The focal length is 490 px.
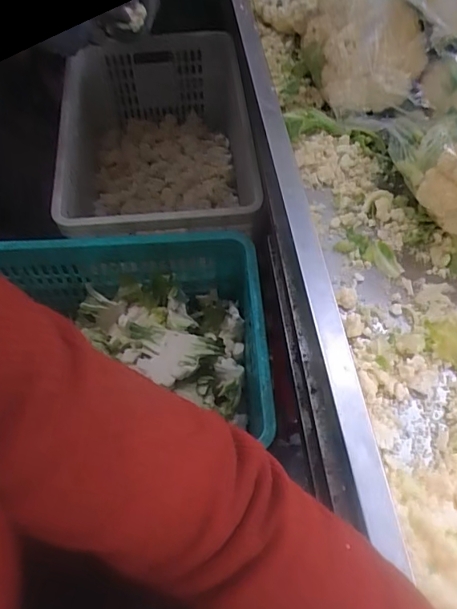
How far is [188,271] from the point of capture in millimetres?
821

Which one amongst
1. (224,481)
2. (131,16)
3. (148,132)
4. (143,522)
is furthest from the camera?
(148,132)

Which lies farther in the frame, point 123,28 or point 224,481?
point 123,28

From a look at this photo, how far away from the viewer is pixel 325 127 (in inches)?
27.40

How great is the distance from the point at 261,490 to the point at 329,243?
39.2 cm

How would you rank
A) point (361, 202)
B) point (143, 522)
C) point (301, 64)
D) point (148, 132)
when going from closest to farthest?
point (143, 522) → point (361, 202) → point (301, 64) → point (148, 132)

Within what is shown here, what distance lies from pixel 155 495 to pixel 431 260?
1.669ft

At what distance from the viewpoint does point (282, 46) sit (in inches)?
30.84

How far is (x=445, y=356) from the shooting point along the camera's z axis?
54.5 cm

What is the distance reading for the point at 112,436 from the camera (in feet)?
0.719

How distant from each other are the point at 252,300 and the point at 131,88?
2.335 ft

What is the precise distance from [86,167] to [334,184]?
72.2cm

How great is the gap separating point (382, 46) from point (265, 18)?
11.47 inches

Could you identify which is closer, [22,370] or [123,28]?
[22,370]

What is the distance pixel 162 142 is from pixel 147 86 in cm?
13.2

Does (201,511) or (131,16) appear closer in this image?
(201,511)

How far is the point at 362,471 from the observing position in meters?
0.414

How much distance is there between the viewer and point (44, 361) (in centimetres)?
20.1

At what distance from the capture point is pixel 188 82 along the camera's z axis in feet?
3.848

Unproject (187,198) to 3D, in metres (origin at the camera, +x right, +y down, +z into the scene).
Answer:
(-0.088, -0.227, 1.044)

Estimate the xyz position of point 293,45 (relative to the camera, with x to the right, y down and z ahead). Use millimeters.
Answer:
(101, -403, 759)

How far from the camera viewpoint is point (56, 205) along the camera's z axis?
2.703ft

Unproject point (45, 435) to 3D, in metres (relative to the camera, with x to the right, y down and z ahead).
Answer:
(-0.075, 0.054, 0.200)
